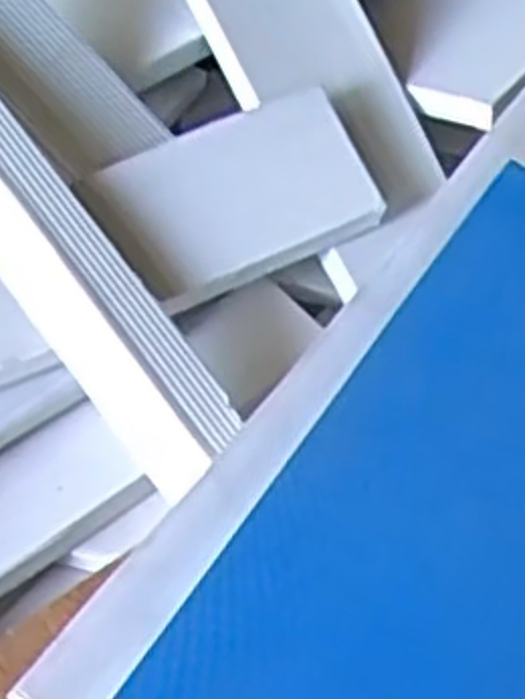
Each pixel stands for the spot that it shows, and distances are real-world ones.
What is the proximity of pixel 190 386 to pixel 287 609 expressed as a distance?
0.097m

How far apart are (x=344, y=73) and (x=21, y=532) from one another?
25.0 centimetres

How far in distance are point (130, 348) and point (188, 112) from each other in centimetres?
17.2

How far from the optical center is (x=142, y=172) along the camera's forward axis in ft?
1.632

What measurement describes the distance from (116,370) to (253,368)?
0.190 ft

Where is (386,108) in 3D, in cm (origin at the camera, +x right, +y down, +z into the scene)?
(5.6, -10.8, 54.2)

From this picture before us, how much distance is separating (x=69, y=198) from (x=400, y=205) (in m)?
0.142

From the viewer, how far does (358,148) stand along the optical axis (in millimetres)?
522

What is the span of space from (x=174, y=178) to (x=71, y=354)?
89mm

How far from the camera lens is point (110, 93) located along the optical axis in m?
0.524

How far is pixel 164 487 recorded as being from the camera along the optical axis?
0.455 meters

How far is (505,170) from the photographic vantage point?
0.485 metres

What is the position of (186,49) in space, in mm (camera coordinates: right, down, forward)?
(-35, -139, 561)

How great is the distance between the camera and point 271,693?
39.4cm

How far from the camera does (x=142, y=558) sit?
1.362 feet

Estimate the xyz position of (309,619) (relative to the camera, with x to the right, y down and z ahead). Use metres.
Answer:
(0.017, 0.096, 0.415)

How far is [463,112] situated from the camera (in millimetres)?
537

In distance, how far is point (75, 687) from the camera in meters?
0.394
